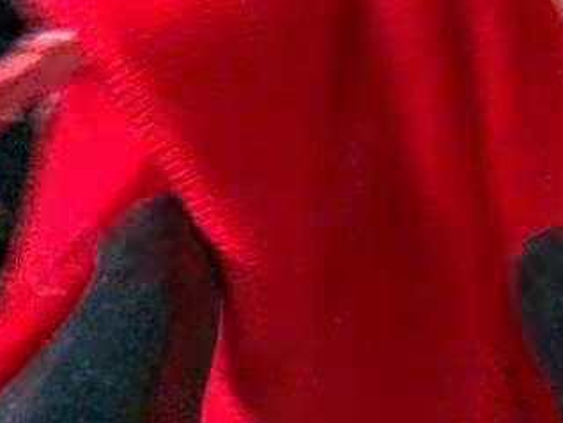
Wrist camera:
Say the depth of the point at (432, 192).
11 centimeters
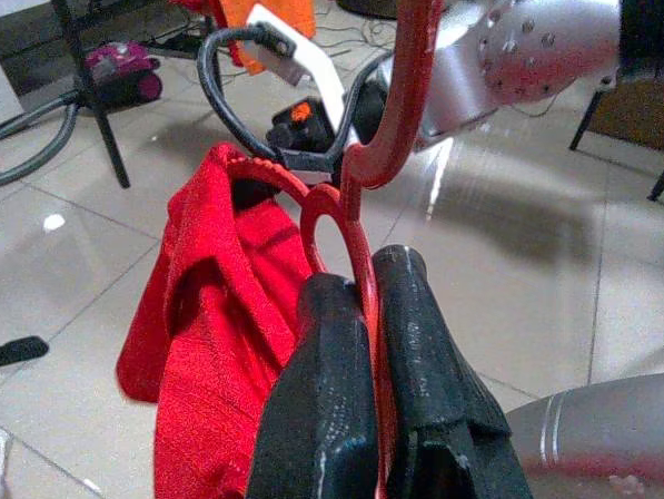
Say the depth of the point at (77, 451).
84 centimeters
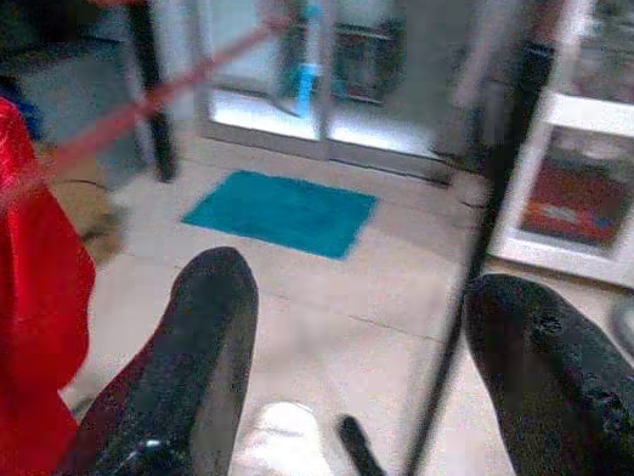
Say the depth of the point at (617, 35).
91 centimeters
